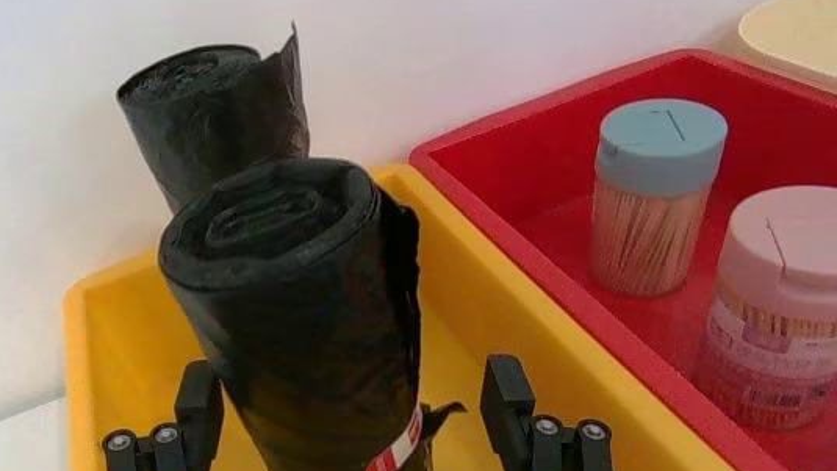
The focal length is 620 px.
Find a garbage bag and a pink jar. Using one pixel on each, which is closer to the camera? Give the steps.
Garbage bag: at (213, 111), depth ≈ 18.3 cm
Pink jar: at (768, 354), depth ≈ 22.1 cm
Comparison: 18.3 < 22.1
Closer: garbage bag
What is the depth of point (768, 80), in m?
0.31
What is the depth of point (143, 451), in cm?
14.6
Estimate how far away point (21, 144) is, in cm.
25.7
